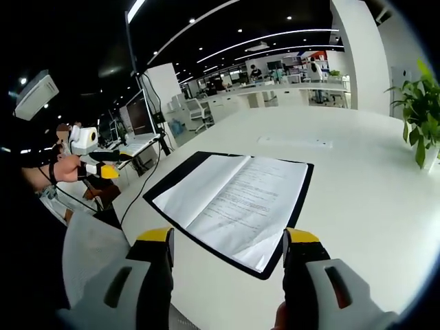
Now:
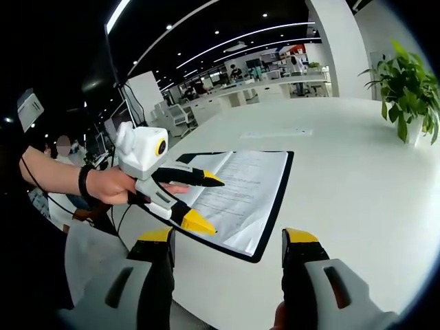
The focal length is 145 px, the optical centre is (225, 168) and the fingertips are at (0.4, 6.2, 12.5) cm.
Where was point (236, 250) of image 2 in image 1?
[246, 265]
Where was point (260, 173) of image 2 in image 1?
[279, 184]
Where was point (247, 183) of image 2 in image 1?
[263, 194]
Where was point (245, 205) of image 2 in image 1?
[260, 218]
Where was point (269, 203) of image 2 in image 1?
[285, 219]
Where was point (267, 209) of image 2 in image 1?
[282, 224]
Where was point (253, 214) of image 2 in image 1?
[268, 229]
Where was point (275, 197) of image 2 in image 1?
[291, 213]
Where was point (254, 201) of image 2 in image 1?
[270, 215]
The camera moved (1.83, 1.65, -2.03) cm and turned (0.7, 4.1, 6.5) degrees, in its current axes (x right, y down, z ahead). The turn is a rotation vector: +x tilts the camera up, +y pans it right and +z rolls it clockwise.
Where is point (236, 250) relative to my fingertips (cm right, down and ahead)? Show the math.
Same point in image 1: (246, 265)
Lens distortion: too large to triangulate
Depth ≈ 21.6 cm
Right of the camera ≈ 1.9 cm
Down from the camera ≈ 13.9 cm
Offset = (right, down, depth) - fingertips = (1.9, 13.9, 21.6) - (0.4, 6.2, 12.5) = (1.5, 7.7, 9.1) cm
Would the fingertips close on that exact spot? no
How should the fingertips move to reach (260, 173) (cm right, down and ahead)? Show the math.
Same point in image 1: (279, 184)
Lens distortion: small
With the camera's turn undone = (279, 184) rotated by (-0.7, -4.1, -6.5) degrees = (269, 180)
Shift in x = 269 - 260 = 9 px, too small to triangulate
Depth ≈ 35.7 cm
Right of the camera ≈ 8.8 cm
Down from the camera ≈ 1.4 cm
Offset = (right, down, depth) - fingertips = (8.8, 1.4, 35.7) - (0.4, 6.2, 12.5) = (8.4, -4.8, 23.2) cm
Would the fingertips close on that exact spot? no
